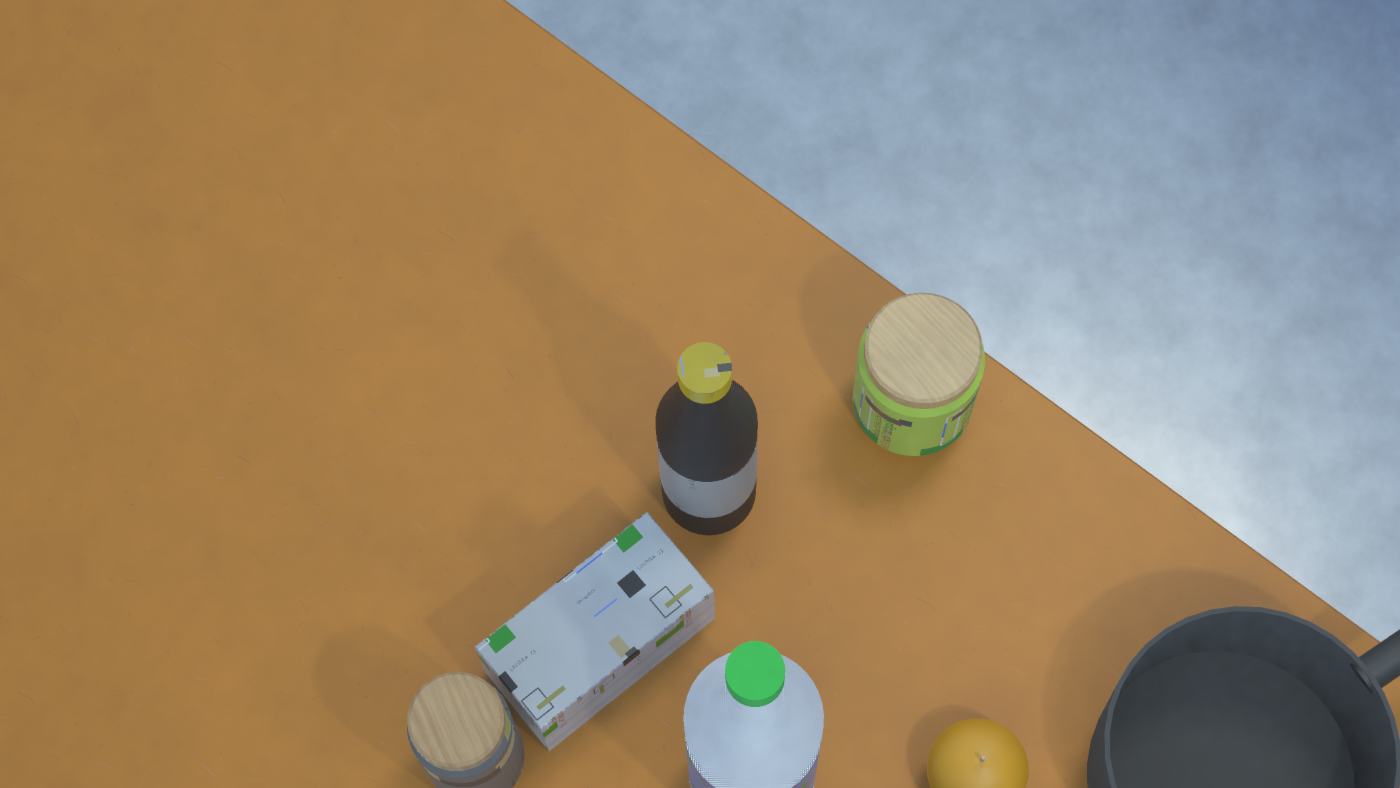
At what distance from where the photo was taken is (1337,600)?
8.007 ft

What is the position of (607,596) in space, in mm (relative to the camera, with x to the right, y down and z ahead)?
(-55, 121, 1484)

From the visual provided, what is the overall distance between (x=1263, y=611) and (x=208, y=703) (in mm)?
644

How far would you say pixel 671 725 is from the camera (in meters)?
1.530

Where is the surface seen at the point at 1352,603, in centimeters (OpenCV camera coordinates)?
(64.2, 20.6, 243.9)

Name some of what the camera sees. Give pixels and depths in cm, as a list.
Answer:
- box (597,631): 147.7 cm

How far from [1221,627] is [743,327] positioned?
1.188 ft

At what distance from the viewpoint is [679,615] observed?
4.855ft

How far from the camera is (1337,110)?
2.614 metres

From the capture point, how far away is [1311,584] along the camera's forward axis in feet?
8.026

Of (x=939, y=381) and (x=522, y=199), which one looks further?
(x=522, y=199)

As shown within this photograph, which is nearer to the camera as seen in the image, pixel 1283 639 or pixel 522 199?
pixel 1283 639

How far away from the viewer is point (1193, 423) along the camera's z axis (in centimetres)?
250.3

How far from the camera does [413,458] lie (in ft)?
5.212

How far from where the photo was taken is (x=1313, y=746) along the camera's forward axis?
1516 millimetres

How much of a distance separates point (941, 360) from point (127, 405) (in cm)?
52.7

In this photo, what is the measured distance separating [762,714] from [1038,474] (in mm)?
381
